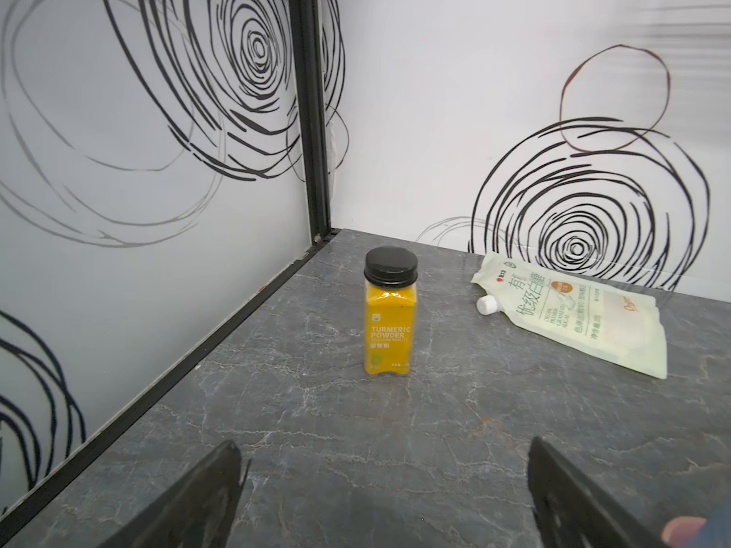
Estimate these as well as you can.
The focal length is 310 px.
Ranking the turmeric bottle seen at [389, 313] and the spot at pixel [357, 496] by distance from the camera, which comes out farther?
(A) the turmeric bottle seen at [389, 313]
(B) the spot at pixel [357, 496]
(A) the turmeric bottle seen at [389, 313]
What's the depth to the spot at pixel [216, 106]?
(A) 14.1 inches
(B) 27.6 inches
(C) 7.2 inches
(A) 14.1 inches
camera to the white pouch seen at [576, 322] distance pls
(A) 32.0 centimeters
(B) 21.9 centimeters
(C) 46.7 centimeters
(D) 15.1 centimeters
(A) 32.0 centimeters
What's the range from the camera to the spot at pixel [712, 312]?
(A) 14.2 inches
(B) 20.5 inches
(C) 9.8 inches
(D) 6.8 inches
(A) 14.2 inches
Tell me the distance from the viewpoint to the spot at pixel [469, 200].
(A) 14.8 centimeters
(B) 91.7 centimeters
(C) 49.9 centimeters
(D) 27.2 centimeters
(C) 49.9 centimeters
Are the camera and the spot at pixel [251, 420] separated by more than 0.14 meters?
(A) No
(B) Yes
(B) Yes
